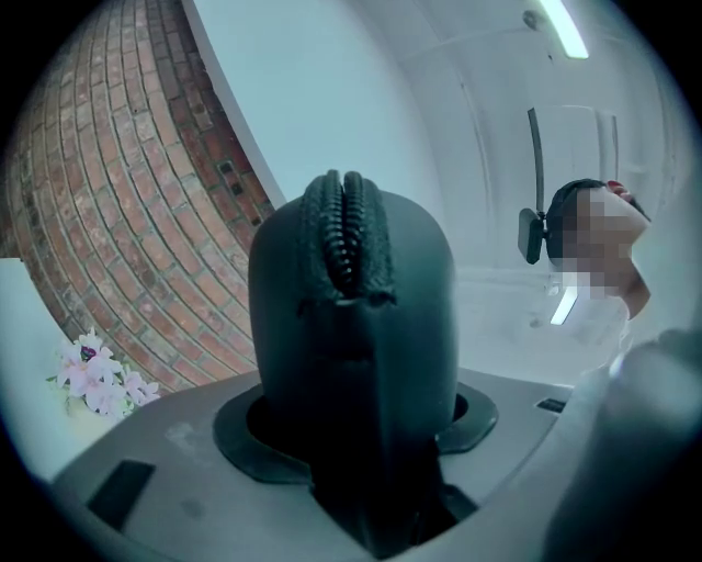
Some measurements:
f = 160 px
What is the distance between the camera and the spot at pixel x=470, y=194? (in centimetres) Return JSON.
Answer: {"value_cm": 140.0}
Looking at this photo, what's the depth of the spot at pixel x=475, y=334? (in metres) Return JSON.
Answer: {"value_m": 2.197}
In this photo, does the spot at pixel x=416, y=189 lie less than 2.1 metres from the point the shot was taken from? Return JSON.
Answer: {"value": true}
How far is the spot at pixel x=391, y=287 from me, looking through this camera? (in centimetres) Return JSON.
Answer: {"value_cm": 6.9}
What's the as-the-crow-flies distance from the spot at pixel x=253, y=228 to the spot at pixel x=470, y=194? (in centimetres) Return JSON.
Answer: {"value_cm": 191.4}
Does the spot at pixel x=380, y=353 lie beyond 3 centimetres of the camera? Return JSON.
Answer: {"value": true}
